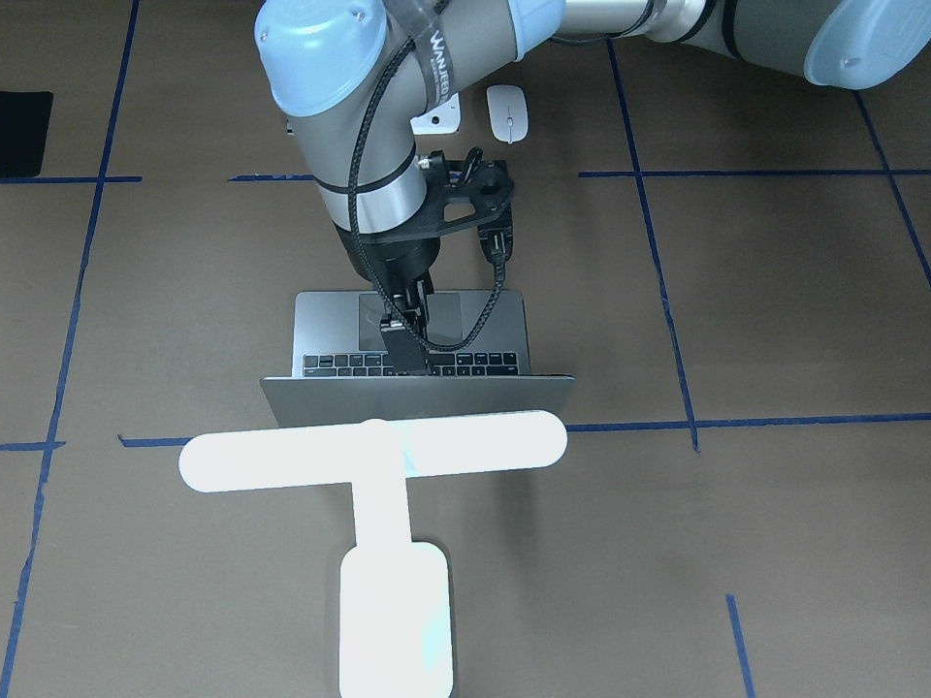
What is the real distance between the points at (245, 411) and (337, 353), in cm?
13.6
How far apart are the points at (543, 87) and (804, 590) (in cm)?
80.8
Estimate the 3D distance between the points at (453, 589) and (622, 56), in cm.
89.8
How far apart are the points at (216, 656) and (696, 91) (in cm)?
107.2
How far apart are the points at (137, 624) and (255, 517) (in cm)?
16.6
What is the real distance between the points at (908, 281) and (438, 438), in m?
0.858
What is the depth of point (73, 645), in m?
0.725
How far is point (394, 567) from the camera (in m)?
0.439
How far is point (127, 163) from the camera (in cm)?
98.6
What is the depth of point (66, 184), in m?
0.968
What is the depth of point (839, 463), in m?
0.847
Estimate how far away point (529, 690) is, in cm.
72.5
